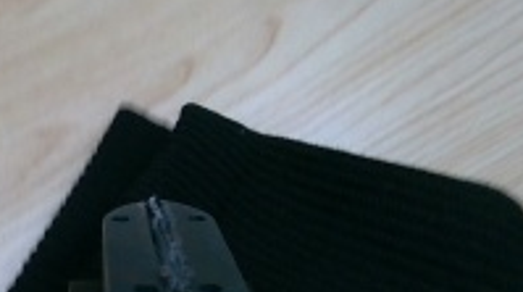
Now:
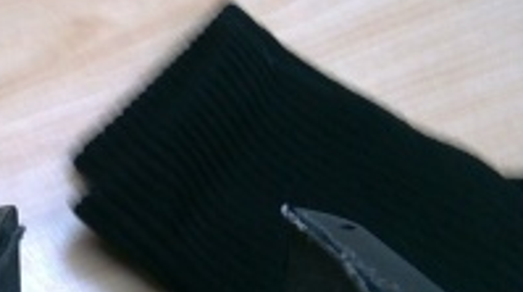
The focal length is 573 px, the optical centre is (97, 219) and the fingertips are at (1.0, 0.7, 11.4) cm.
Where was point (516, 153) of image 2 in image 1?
out of view
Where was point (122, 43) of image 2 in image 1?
[87, 146]
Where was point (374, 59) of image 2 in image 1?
[362, 104]
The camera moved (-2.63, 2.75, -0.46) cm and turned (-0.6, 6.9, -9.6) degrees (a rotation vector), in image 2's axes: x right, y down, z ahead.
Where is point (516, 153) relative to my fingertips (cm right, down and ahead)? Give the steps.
In image 1: out of view, so can't triangulate
Depth ≈ 16.8 cm
Right of the camera = (x - centre x) · depth / focal length = (516 - 97) · 16.8 / 573 = 12.3 cm
Down from the camera = (y - centre y) · depth / focal length = (153 - 219) · 16.8 / 573 = -1.9 cm
Offset = (right, down, depth) - fingertips = (12.3, -1.9, 16.8) - (1.0, 0.7, 11.4) = (11.3, -2.6, 5.4) cm
If I closed now, would that point be between the fingertips? no
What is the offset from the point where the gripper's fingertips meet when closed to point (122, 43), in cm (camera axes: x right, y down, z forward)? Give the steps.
In image 1: (87, 146)
Lens distortion: small
Corrected for the turn = (87, 146) rotated by (0.6, -6.9, 9.6) degrees = (31, 133)
Parallax in x = 31 - 122 = -91 px
Pixels from centre = 31 - 97 = -66 px
Depth = (focal length · move right - pixels from centre · move ahead) / parallax = (573 · (-2.63) - (-66) · (-0.46)) / (-91) = (-1506.99 - 30.36) / (-91) = -1537.35 / (-91) = 16.9 cm
Right of the camera = (x - centre x) · depth / focal length = (122 - 97) · 16.9 / 573 = 0.7 cm
Down from the camera = (y - centre y) · depth / focal length = (43 - 219) · 16.9 / 573 = -5.2 cm
Offset = (right, down, depth) - fingertips = (0.7, -5.2, 16.9) - (1.0, 0.7, 11.4) = (-0.3, -5.9, 5.5) cm
If I closed now, would that point be between the fingertips? no
